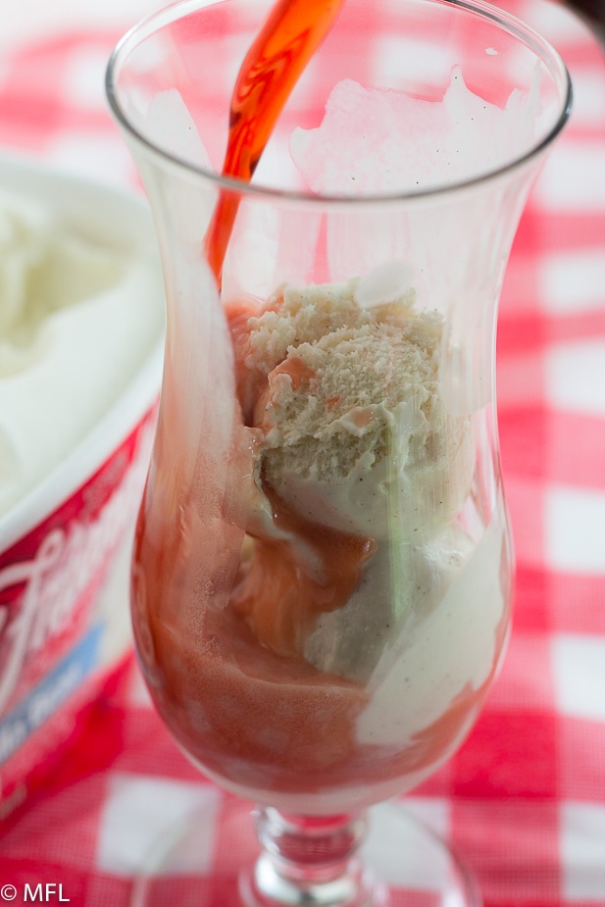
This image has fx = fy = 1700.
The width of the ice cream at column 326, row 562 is 6.8 cm.
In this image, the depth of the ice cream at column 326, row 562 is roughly 30.8 cm.
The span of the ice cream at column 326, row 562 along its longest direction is 9.8 cm.
